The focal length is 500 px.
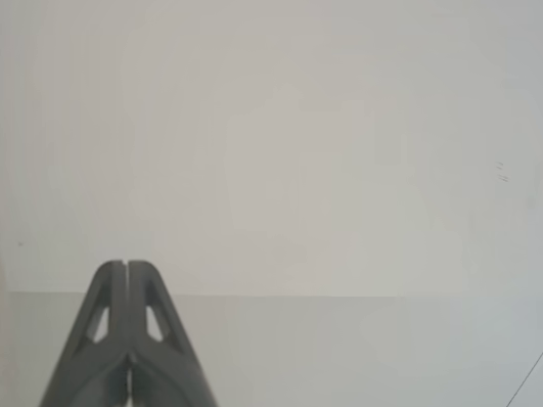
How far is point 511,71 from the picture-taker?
549 mm

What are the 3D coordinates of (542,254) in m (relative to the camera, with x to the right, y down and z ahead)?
(0.311, 0.059, 0.696)

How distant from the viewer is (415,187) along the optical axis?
2.027 ft

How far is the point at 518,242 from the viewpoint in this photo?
681mm

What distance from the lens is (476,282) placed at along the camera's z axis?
70.9 cm

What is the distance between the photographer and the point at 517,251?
0.687 m

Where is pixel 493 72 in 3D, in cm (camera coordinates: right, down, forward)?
(20.6, -12.6, 54.8)

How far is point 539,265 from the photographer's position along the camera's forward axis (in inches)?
27.79

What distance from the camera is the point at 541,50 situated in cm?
54.1

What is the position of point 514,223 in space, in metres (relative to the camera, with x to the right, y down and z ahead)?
(0.267, 0.022, 0.659)

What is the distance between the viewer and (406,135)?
22.77 inches

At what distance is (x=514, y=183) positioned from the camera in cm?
62.5
